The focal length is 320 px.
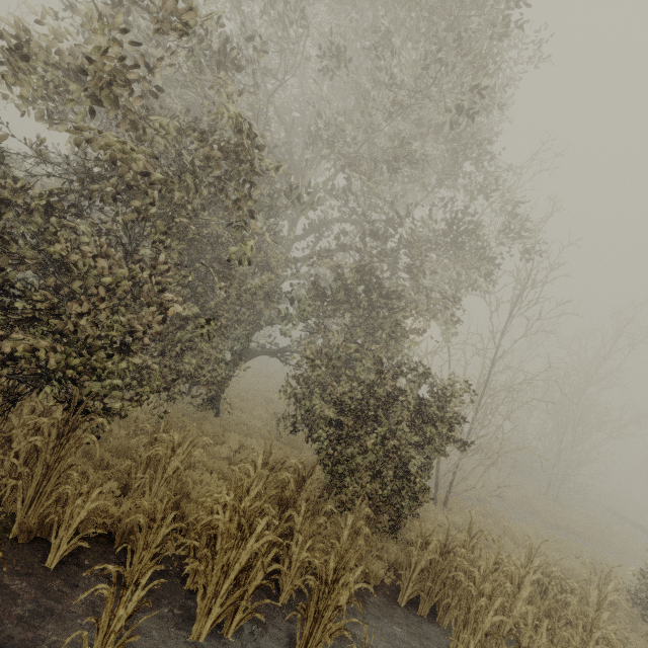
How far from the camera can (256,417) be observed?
13.1 m

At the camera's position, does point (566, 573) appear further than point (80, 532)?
Yes

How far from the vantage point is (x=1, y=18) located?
405 centimetres

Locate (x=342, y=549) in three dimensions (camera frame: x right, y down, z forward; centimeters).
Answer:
(25, 295, 425)

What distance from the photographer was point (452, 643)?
541cm

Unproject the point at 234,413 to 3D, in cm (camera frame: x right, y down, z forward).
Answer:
(-349, 349, 1261)

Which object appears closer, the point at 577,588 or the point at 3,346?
the point at 3,346

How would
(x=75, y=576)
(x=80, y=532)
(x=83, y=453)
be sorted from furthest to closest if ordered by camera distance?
(x=83, y=453) > (x=80, y=532) > (x=75, y=576)

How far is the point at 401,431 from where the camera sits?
6578 mm

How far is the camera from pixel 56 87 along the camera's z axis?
4.75m

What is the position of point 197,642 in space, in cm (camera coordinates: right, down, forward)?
(-153, 386, 393)

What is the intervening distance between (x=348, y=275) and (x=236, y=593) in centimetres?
677

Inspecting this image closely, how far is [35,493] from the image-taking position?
14.3ft

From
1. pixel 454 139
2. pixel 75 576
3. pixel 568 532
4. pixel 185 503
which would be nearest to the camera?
pixel 75 576

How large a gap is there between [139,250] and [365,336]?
608cm

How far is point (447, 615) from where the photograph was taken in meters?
5.97

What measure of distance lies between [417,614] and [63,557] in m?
5.92

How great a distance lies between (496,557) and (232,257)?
22.9 ft

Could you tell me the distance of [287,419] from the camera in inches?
380

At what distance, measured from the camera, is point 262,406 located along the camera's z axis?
15.2 m

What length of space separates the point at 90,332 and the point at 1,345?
907 millimetres

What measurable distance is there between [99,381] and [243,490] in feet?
8.62

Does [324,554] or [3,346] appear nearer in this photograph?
[3,346]
